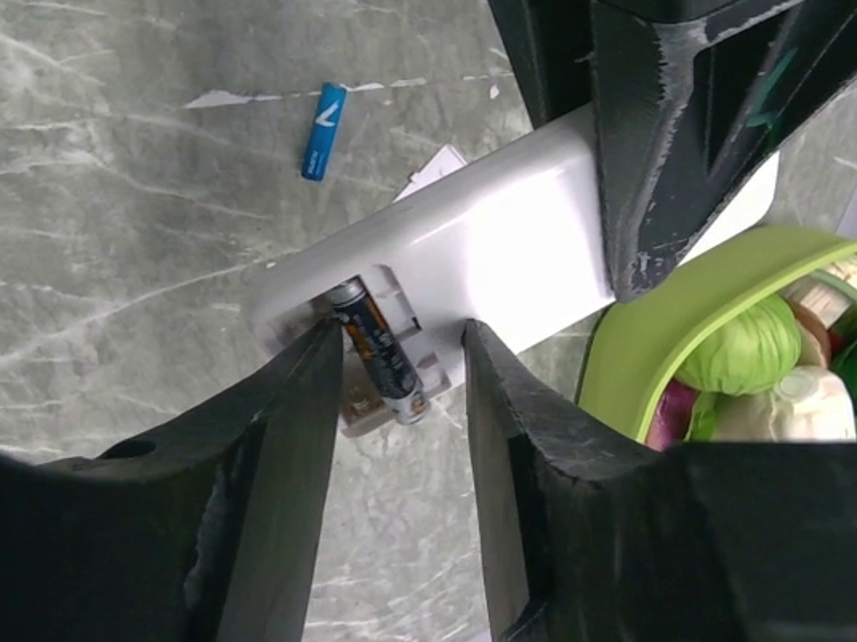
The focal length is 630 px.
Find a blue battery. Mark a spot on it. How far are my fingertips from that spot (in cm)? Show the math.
Where the fingertips would meet: at (399, 334), depth ≈ 14.9 cm
Blue battery: at (321, 132), depth ≈ 27.4 cm
Forward = object depth - fingertip depth = 27.4 - 14.9 = 12.5 cm
Right of the fingertips ≈ -3.9 cm
Down from the fingertips ≈ -7.2 cm
Total distance = sqrt(forward^2 + right^2 + down^2) = sqrt(12.5^2 + (-3.9)^2 + (-7.2)^2) = 14.9 cm
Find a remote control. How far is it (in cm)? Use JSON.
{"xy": [515, 252], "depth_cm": 14.1}
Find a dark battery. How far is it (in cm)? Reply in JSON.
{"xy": [378, 351], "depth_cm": 14.3}
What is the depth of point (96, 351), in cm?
27.8
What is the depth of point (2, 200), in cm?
23.0
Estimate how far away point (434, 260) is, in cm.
13.4
